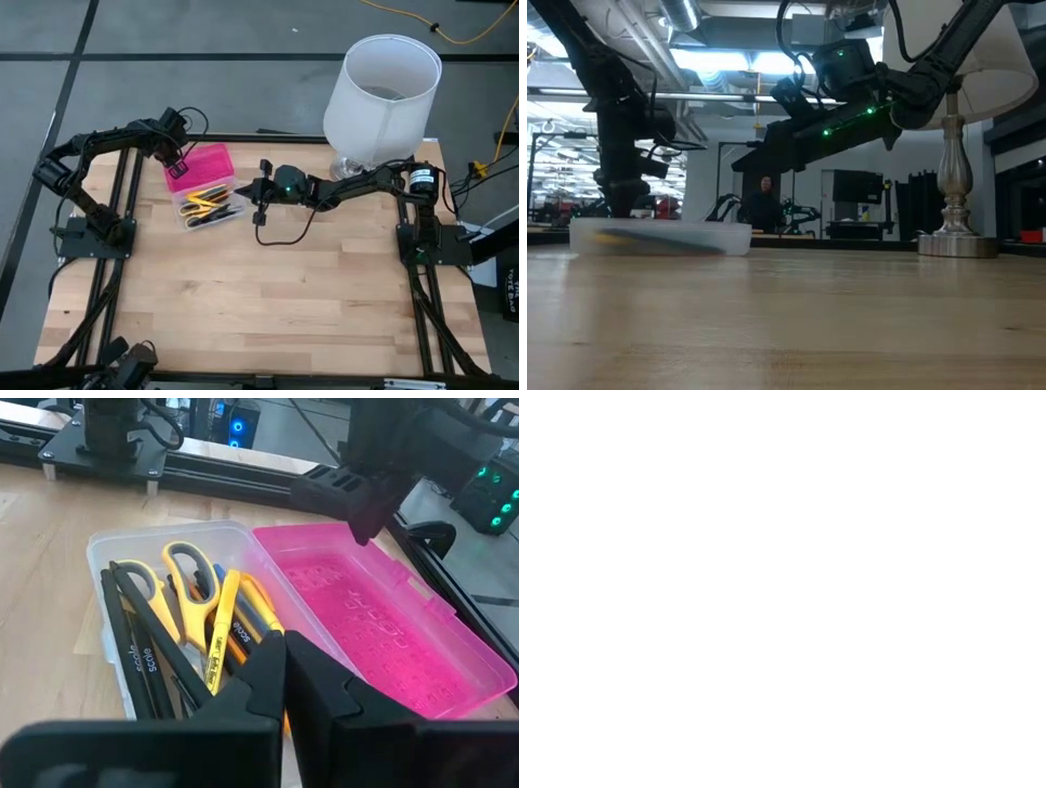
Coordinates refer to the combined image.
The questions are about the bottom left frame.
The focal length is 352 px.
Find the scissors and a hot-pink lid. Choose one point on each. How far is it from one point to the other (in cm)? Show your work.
Scissors: at (179, 593), depth ≈ 25.3 cm
Hot-pink lid: at (384, 630), depth ≈ 31.0 cm
Difference across the image ≈ 17.2 cm
Depth difference = 31.0 - 25.3 = 5.7 cm
Straight-line distance = sqrt(difference across the image^2 + depth difference^2) = sqrt(17.2^2 + 5.7^2) = 18.1 cm
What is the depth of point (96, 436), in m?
0.37
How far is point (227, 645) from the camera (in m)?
0.25
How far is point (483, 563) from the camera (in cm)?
244.4
